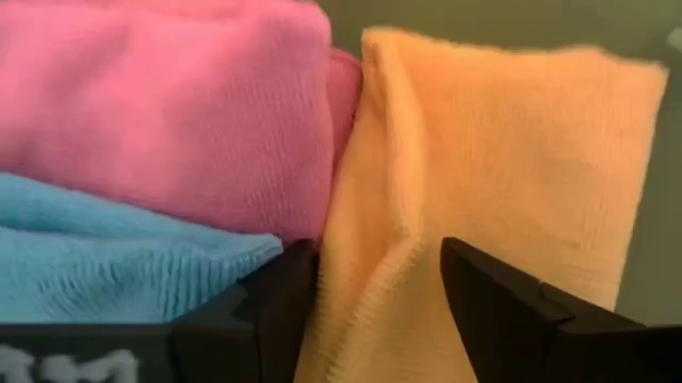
[INFO] finger alignment to the pink towel at <168, 112>: left by 6.1 cm; up by 4.3 cm
[INFO] the white label at <117, 365> lateral side relative to the gripper: left
[INFO] the pink towel at <168, 112> depth along approach from the gripper tips: 0.5 cm
